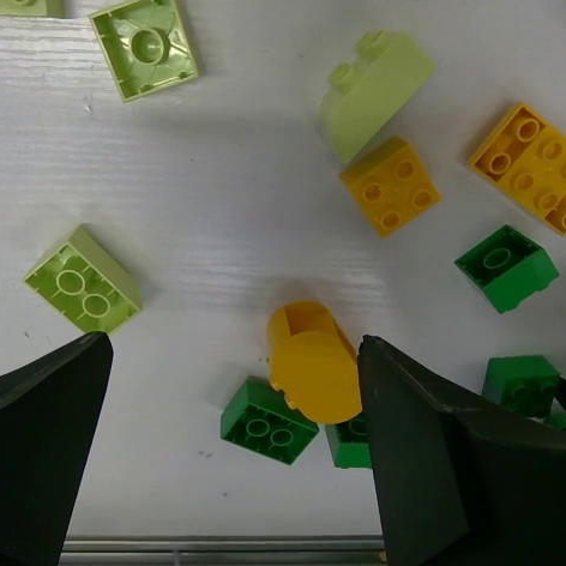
> Looking from the camera, on which side of the small green brick near <507, 266> would you fail to find the dark green brick near <348, 443>, left or right?
Right.
> Would light from a torch held at the dark green brick near <348, 443> have to travel left or right across the picture to reach the small green brick near <507, 266>?
Right.
